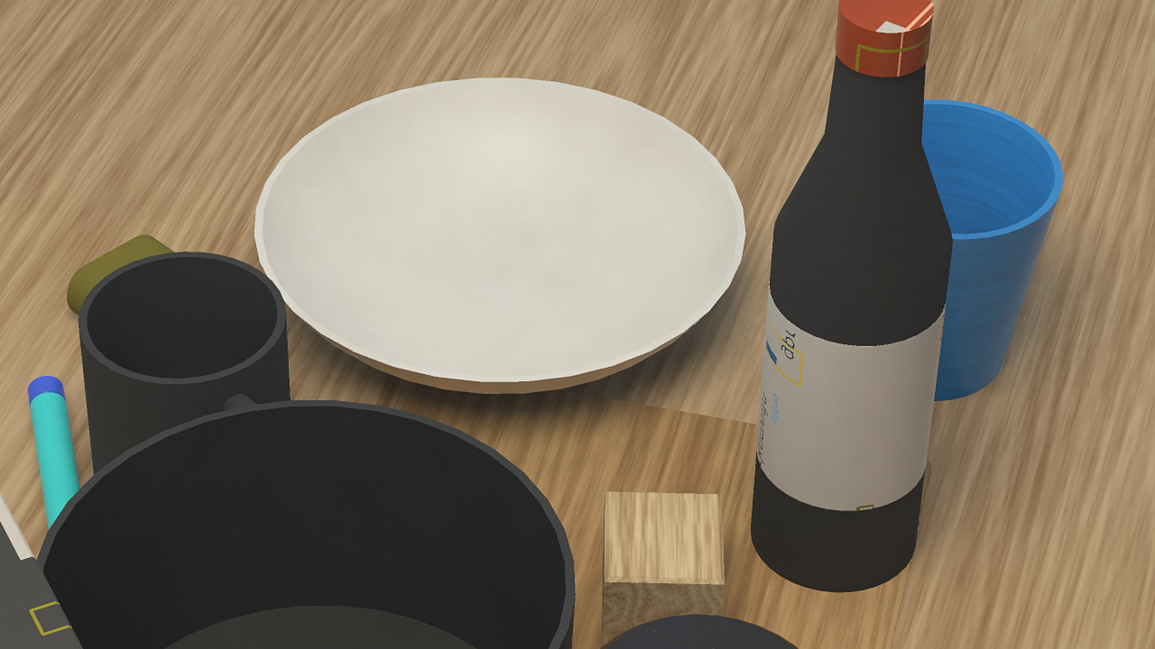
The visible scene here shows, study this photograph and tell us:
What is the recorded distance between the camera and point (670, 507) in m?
1.122

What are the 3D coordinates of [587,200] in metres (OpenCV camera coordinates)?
(0.004, -0.050, 1.298)

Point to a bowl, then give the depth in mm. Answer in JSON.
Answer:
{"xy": [500, 233], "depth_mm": 1289}

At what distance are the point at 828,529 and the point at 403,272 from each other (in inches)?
9.14

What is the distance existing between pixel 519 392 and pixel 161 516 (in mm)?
165

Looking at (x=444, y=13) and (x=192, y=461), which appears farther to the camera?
(x=444, y=13)

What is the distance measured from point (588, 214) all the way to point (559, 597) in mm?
295

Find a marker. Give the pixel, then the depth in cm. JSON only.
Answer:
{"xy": [53, 444], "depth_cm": 117.5}

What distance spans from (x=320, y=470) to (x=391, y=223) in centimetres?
21.9

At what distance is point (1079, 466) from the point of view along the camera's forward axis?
3.931 ft

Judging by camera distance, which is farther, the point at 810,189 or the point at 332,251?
the point at 332,251

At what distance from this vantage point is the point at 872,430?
1.094 metres

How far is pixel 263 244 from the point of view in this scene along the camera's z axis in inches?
48.22

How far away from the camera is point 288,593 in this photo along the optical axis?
3.680 ft

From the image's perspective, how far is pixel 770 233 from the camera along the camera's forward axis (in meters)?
1.301

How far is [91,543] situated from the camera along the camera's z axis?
3.440 feet

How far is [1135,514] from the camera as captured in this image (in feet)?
3.868

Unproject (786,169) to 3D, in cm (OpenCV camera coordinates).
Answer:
(8.7, -6.4, 133.4)
